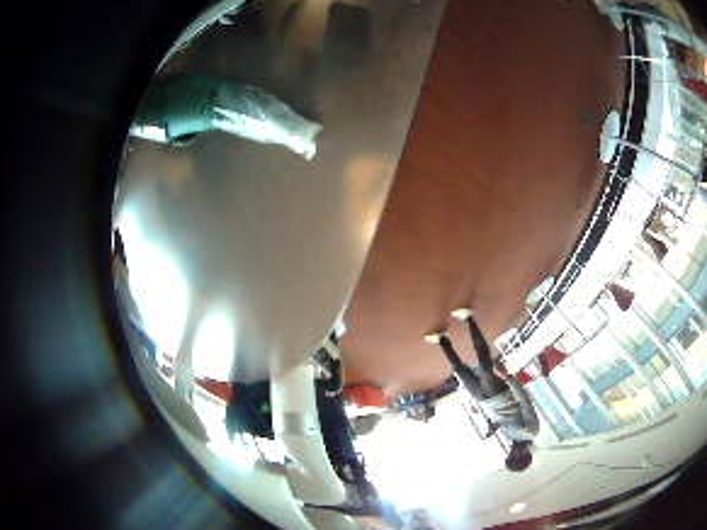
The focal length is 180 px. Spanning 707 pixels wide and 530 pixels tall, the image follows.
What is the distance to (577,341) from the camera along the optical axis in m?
1.282

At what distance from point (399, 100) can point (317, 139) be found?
0.131ft

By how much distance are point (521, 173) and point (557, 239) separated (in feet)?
3.993

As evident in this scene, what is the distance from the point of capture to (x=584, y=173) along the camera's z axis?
1.728 feet

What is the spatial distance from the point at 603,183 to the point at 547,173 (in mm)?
1306

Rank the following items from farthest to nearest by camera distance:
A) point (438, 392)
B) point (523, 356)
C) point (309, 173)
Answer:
1. point (438, 392)
2. point (523, 356)
3. point (309, 173)

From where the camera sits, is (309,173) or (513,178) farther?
(513,178)

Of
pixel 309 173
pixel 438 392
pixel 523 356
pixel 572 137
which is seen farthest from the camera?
pixel 438 392

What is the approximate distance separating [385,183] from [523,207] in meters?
1.377

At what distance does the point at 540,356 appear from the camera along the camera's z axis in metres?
1.723

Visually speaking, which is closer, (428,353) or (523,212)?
(523,212)

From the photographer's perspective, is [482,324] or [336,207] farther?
[482,324]

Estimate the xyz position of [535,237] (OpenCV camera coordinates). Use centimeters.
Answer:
(152.5, -19.6, 101.0)

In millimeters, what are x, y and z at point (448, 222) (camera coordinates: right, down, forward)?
(519, -237, 911)

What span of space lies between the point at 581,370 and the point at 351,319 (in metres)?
4.102

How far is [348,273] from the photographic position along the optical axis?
12.5cm

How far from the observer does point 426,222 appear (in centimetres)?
91.0

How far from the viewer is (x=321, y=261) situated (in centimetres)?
11.9

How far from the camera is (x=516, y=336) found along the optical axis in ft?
8.019

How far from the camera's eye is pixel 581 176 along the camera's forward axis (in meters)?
0.548

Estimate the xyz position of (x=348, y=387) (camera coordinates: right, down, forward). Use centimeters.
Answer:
(-23.5, 185.0, 267.7)

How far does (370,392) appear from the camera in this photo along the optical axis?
2610 mm

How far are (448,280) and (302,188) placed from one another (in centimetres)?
138.8
